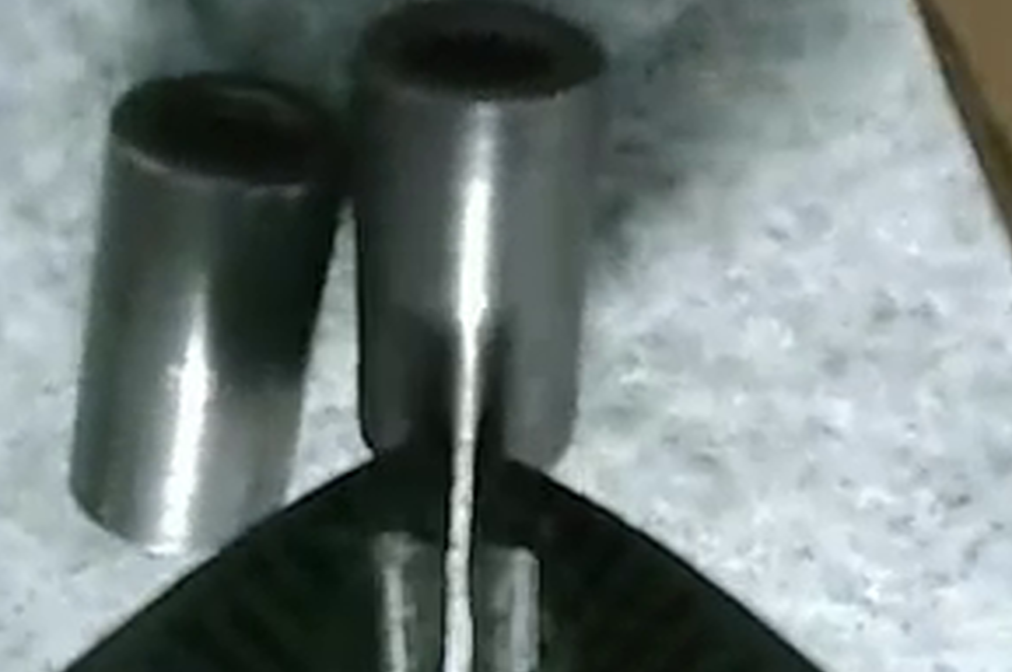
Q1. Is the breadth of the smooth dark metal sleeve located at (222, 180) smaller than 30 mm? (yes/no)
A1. yes

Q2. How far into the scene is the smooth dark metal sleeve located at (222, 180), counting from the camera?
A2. approx. 11.1 cm

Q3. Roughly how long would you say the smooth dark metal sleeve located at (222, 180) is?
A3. approx. 3.7 cm

